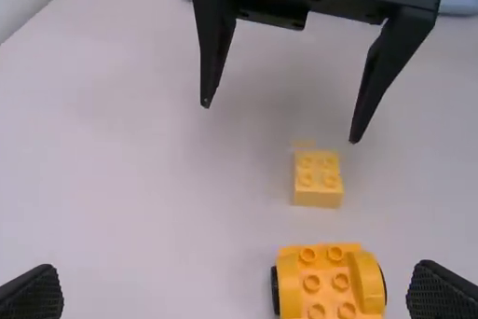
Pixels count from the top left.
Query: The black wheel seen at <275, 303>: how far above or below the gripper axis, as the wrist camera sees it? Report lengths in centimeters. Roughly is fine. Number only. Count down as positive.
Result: 10
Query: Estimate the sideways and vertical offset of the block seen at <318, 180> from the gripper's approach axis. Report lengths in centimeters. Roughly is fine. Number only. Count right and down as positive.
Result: [6, 6]
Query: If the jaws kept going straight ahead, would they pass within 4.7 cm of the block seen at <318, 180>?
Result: Nope
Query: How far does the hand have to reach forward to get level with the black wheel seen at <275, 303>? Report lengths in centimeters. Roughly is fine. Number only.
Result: 8
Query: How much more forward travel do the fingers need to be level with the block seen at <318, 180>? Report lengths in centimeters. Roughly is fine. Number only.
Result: 15
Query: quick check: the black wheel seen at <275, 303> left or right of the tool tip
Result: right
